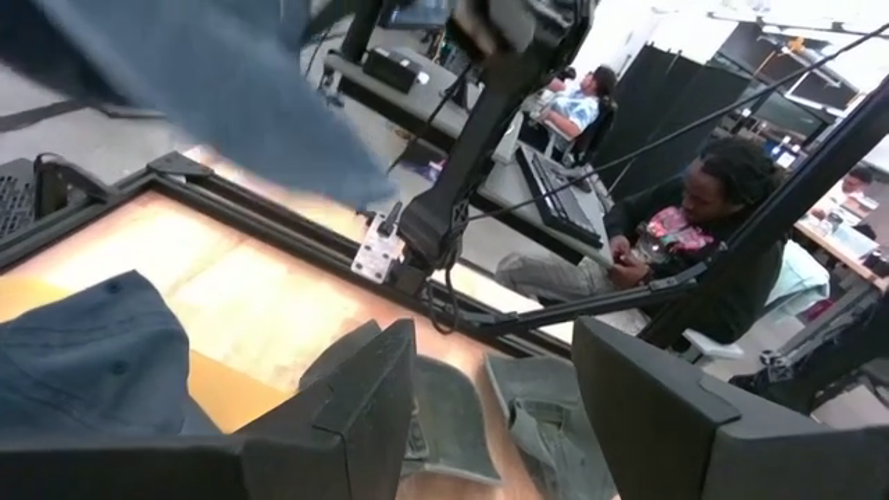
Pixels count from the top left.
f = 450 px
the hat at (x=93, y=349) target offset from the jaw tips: 23.4 cm left, 9.6 cm down, 14.5 cm forward
